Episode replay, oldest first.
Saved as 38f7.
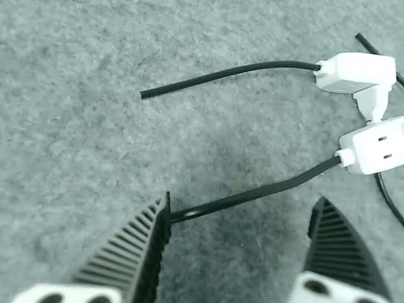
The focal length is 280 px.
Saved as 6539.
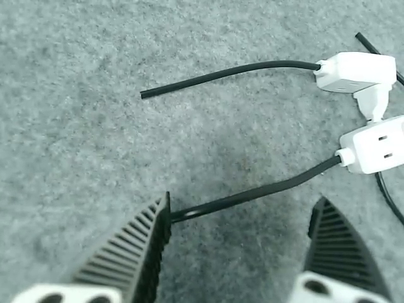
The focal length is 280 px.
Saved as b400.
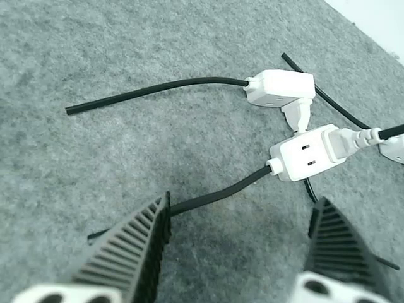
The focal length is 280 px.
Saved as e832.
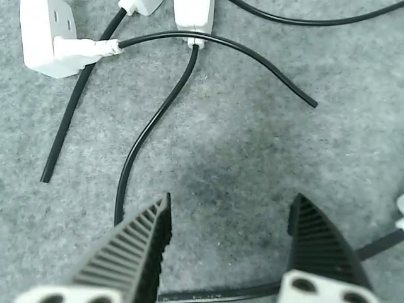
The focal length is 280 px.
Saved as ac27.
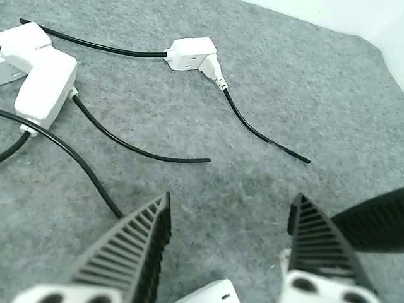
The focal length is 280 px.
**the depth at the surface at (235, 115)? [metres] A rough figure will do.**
about 0.31 metres

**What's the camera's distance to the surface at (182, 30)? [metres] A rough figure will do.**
about 0.35 metres

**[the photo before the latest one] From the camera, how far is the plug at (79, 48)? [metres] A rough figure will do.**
about 0.17 metres

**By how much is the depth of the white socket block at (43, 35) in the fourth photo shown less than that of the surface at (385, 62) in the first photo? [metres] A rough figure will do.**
0.03 metres

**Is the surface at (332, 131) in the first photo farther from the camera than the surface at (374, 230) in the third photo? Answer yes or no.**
no

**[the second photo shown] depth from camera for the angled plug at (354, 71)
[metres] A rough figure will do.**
about 0.19 metres

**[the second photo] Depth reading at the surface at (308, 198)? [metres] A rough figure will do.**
about 0.18 metres

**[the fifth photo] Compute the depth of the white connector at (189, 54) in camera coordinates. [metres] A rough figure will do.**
about 0.29 metres

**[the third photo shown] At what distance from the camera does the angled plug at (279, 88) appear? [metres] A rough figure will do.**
about 0.21 metres

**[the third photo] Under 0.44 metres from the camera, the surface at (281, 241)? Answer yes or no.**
yes

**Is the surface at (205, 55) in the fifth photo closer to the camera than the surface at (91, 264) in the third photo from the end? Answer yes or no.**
no

